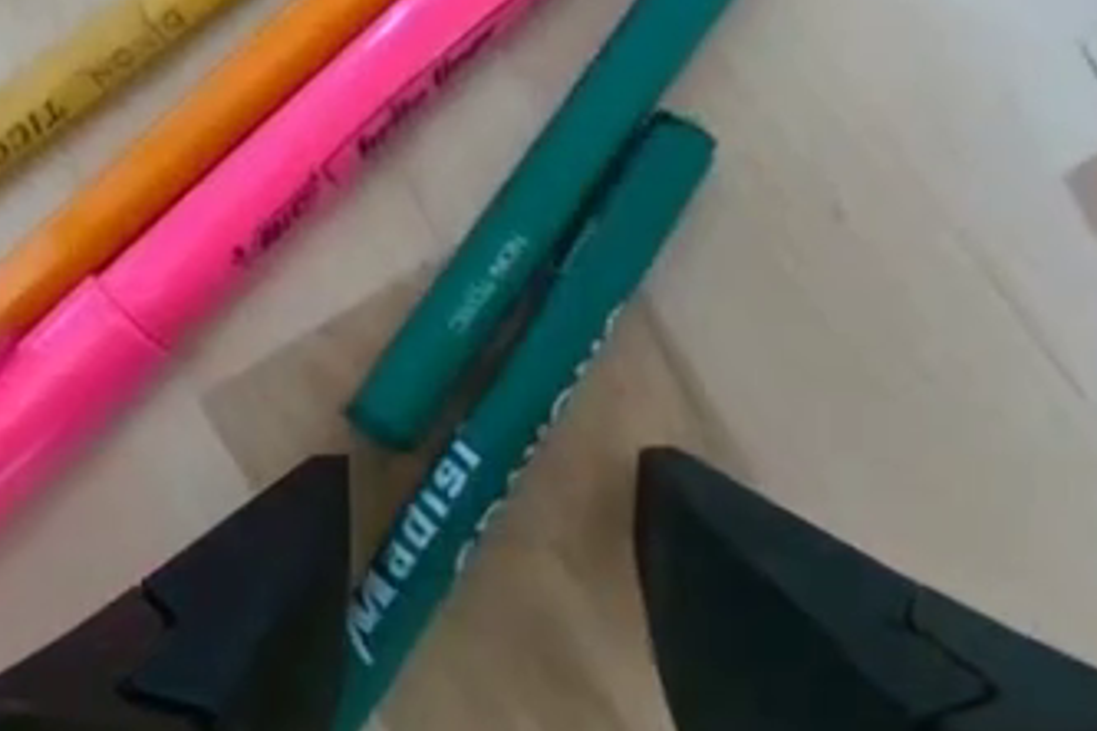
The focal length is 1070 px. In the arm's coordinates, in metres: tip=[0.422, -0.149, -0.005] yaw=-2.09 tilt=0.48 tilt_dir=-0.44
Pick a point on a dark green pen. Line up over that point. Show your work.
Dark green pen: pixel (502, 449)
Going straight down, the gripper lands at: (502, 506)
Error right in the image ~ 0.000 m
Error up in the image ~ 0.006 m
Image right, in the arm's axes = (cos(yaw), sin(yaw)) = (cos(-2.09), sin(-2.09)) = (-0.496, -0.868)
Image up, in the arm's axes = (-sin(yaw), cos(yaw)) = (0.868, -0.496)
Move = error right * image right + error up * image up = 0.000 * (-0.496, -0.868) + 0.006 * (0.868, -0.496) = (0.005, -0.003) m
New position = tip + move = (0.422, -0.149) + (0.005, -0.003) = (0.427, -0.152) m
Length of the move = sqrt(0.005**2 + (-0.003)**2) = 0.006 m
Already lined up (within 0.02 m)? 0.006 < 0.02, so yes
